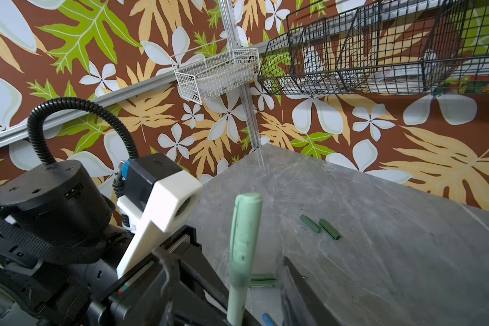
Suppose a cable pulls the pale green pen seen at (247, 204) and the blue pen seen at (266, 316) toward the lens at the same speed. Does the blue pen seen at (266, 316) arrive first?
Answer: No
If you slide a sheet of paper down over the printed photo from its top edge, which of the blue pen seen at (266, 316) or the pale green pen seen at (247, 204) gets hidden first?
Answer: The pale green pen
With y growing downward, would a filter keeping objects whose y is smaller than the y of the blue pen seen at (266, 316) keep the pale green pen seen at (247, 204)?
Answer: Yes
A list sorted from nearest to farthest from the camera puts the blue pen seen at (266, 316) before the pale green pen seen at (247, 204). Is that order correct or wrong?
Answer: Wrong
